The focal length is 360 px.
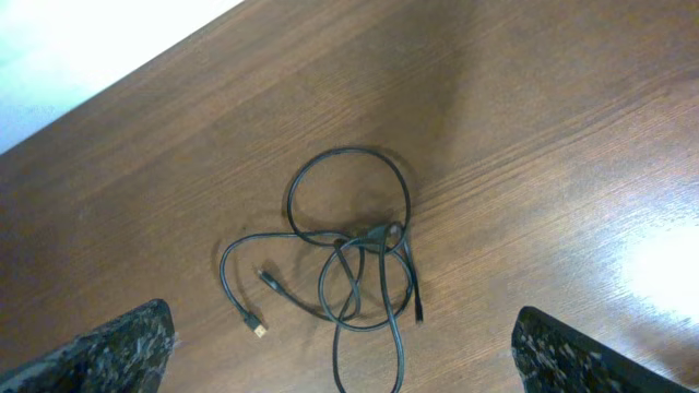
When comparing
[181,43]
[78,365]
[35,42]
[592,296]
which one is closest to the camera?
[78,365]

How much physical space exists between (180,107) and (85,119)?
6.75 inches

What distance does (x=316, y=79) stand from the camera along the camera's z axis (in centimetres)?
50.1

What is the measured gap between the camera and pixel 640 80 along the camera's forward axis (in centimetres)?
42.5

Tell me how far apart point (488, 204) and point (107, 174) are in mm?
560

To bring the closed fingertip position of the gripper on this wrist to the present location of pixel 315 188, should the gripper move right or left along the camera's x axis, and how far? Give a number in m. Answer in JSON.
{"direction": "left", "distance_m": 0.047}

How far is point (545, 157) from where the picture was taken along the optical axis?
0.43m

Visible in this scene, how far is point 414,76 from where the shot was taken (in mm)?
476

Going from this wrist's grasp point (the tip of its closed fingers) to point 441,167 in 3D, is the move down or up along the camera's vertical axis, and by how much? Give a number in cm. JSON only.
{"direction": "up", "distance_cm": 7.2}

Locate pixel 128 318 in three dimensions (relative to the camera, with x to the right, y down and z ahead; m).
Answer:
(-0.049, 0.027, 0.078)

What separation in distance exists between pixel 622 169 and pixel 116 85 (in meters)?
0.73

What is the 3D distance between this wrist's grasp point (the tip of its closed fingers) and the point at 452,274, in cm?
37.1

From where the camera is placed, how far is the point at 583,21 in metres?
0.45

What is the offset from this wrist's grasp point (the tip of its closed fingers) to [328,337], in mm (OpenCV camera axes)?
(-28, 148, 361)

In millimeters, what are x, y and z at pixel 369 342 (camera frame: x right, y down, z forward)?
(24, 183, 447)

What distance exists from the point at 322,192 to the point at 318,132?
8.4 centimetres

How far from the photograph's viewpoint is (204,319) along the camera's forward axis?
1.604 feet

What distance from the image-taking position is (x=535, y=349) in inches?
3.41

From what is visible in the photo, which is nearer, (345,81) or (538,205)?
(538,205)

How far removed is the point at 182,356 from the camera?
0.49 meters

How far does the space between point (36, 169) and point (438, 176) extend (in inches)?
24.96

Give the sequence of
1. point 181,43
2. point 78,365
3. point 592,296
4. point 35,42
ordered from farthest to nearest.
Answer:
point 181,43 → point 35,42 → point 592,296 → point 78,365

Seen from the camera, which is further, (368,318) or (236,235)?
(236,235)

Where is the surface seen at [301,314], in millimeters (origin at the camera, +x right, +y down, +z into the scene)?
(-64, 155, 466)

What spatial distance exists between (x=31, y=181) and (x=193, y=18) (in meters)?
0.38

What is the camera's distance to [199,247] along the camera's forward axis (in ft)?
1.65
